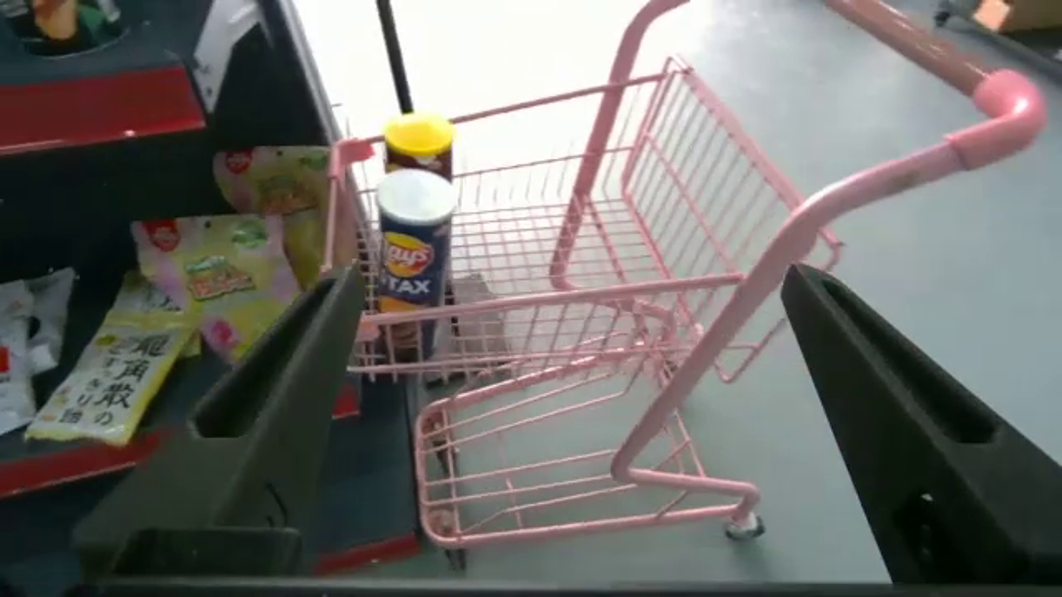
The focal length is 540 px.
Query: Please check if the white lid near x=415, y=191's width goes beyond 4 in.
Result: No
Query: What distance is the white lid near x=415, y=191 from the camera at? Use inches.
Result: 17.7 in
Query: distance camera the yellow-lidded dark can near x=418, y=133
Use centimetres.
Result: 51.3 cm
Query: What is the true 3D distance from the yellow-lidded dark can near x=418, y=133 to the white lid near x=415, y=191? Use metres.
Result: 0.092 m
